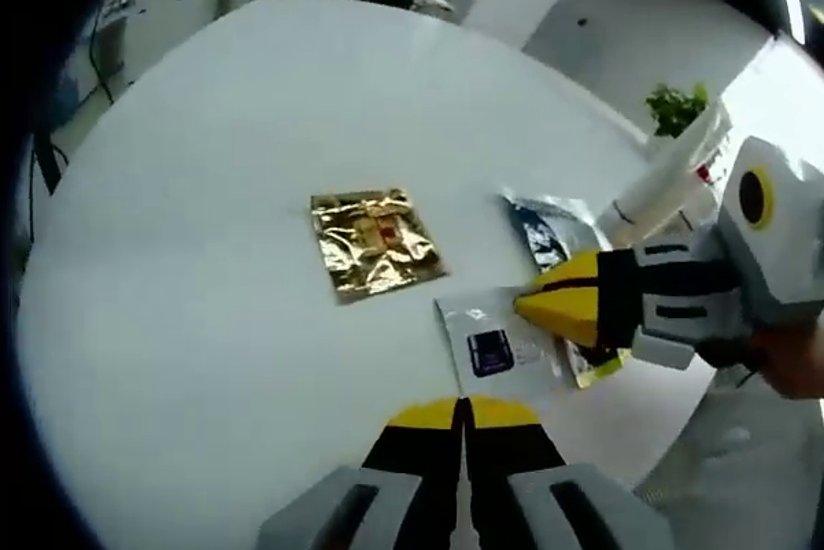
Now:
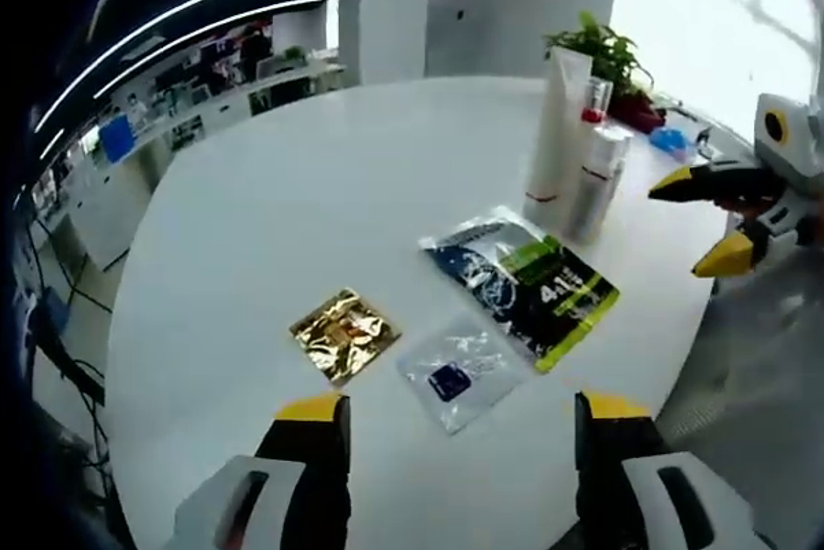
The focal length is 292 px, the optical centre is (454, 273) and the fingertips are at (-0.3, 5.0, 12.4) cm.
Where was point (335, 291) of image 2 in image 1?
[384, 186]
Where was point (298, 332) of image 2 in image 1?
[318, 208]
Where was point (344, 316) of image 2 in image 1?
[386, 218]
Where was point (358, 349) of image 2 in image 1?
[391, 265]
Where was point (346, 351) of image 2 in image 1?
[372, 261]
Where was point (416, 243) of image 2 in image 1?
[493, 187]
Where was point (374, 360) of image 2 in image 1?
[407, 288]
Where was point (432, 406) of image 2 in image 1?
[462, 375]
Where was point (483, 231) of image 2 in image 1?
[560, 213]
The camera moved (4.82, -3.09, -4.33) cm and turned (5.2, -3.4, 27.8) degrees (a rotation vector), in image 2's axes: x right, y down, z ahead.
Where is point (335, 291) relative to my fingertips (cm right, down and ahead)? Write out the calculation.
Same point in image 1: (384, 186)
Lens distortion: too large to triangulate
Estimated depth ≈ 22.6 cm
Right of the camera ≈ -9.9 cm
Down from the camera ≈ 1.5 cm
From the fingertips = (right, down, depth) - fingertips = (-9.9, 1.5, 22.6) - (-0.3, 5.0, 12.4) = (-9.6, -3.5, 10.2) cm
Between the fingers? no
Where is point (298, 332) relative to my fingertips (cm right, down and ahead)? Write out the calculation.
Same point in image 1: (318, 208)
Lens distortion: too large to triangulate
Estimated depth ≈ 19.7 cm
Right of the camera ≈ -12.0 cm
Down from the camera ≈ 4.5 cm
From the fingertips = (right, down, depth) - fingertips = (-12.0, 4.5, 19.7) - (-0.3, 5.0, 12.4) = (-11.7, -0.5, 7.3) cm
Between the fingers? no
